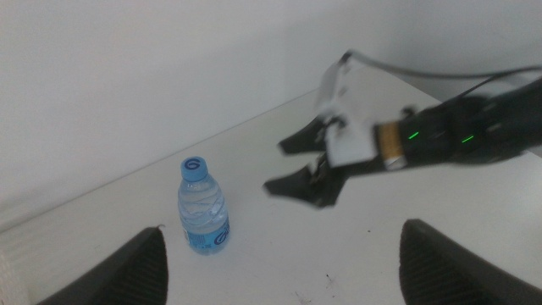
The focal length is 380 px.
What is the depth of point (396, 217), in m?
0.603
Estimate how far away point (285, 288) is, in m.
0.524
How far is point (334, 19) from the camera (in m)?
0.772
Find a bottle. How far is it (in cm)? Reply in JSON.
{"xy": [201, 202], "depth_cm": 49.4}
